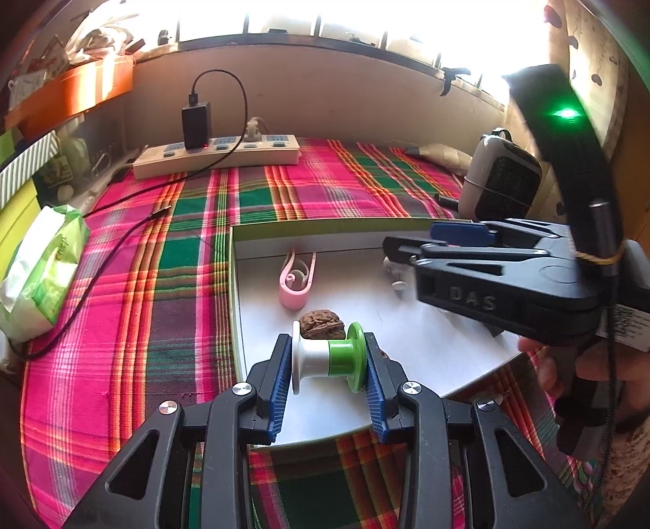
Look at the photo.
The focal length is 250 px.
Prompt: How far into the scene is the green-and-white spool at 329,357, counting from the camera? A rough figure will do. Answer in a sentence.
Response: The camera is separated from the green-and-white spool at 329,357 by 10 cm.

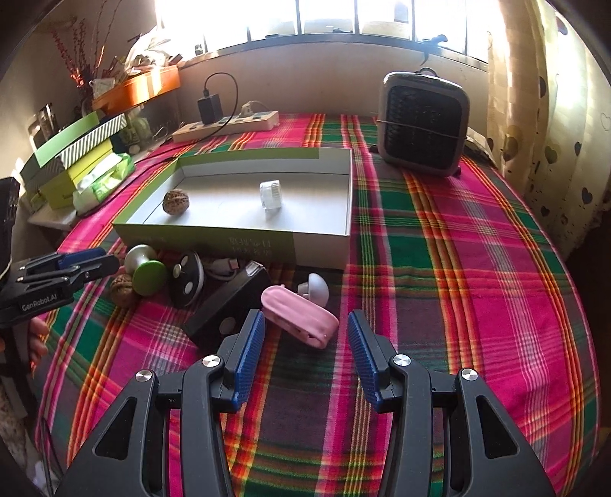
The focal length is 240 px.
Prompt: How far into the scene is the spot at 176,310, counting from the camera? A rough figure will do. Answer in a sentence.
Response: The camera is separated from the spot at 176,310 by 16 cm.

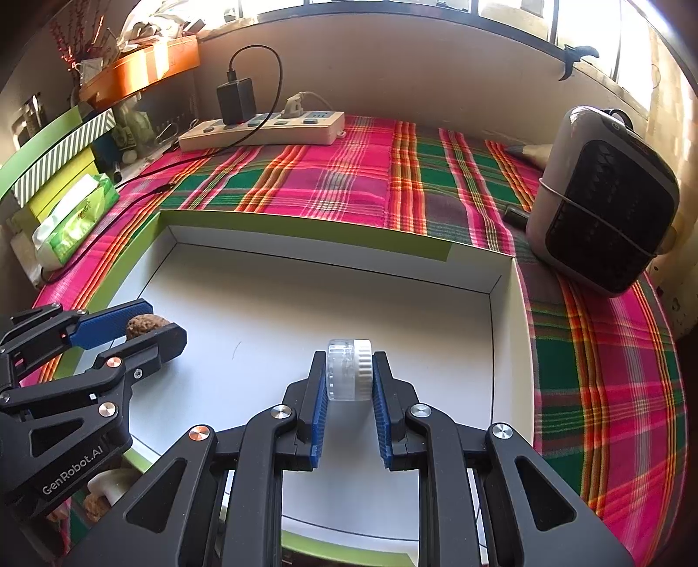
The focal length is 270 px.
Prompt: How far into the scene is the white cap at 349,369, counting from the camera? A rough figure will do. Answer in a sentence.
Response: The camera is separated from the white cap at 349,369 by 10 cm.

